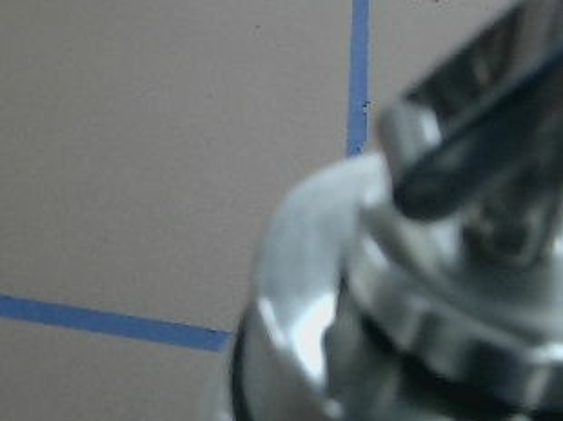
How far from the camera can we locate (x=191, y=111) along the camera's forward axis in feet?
1.334

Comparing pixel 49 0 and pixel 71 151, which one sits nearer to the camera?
pixel 71 151

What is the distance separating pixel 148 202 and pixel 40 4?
186 millimetres

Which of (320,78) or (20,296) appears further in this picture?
(320,78)

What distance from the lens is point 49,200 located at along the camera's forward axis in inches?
13.38

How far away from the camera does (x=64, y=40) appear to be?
44.2 cm

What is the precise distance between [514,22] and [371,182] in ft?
0.077

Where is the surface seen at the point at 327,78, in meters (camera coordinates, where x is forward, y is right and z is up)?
(0.451, 0.025, 0.071)

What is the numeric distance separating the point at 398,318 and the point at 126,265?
250 millimetres

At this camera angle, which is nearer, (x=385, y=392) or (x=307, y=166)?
(x=385, y=392)

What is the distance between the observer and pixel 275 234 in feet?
0.289

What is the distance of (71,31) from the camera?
0.452 meters

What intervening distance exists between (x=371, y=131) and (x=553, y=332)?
0.349 metres

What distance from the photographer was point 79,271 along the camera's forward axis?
1.019ft

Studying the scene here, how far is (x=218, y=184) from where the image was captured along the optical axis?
14.39 inches

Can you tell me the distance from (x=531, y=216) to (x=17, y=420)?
21.7 cm

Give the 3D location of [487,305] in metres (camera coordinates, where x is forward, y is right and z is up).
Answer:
(0.074, 0.018, -0.008)

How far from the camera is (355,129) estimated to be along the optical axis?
0.416 m

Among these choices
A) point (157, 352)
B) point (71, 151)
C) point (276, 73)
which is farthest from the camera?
point (276, 73)

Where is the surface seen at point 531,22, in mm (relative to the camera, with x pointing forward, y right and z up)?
(69, 20, 15)

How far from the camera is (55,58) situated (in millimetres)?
428

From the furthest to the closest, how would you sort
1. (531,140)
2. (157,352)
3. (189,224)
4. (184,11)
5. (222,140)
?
(184,11) → (222,140) → (189,224) → (157,352) → (531,140)
